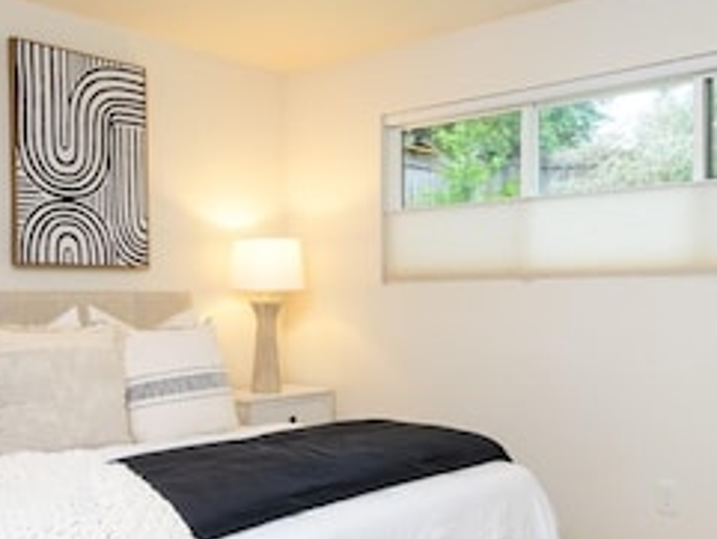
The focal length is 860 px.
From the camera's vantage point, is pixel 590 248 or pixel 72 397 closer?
pixel 72 397

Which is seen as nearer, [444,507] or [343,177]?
[444,507]

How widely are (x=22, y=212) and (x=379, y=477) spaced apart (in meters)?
2.06

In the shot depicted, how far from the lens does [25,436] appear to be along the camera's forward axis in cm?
264

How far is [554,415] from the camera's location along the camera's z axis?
3599mm

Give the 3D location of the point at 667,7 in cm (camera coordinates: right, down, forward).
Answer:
(120, -100, 334)

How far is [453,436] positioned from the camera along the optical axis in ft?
8.99

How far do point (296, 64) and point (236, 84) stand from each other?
33cm

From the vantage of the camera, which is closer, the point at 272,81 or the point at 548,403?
the point at 548,403

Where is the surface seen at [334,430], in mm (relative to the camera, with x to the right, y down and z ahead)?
(-76, 538, 2844)

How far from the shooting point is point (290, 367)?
185 inches

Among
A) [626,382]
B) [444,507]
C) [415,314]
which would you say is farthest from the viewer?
[415,314]

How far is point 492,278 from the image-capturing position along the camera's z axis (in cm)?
385

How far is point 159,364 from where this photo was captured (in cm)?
311

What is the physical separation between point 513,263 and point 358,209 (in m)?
0.92

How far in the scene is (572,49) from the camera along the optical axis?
11.9 ft

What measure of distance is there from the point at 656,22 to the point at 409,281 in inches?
62.3

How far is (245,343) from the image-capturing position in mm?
4531

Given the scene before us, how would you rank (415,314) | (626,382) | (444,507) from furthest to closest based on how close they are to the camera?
(415,314) > (626,382) > (444,507)

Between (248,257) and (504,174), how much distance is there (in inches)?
49.9

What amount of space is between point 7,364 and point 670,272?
240cm

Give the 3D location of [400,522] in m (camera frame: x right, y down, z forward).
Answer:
(0.11, 0.66, 2.22)

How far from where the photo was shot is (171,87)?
4.20 meters
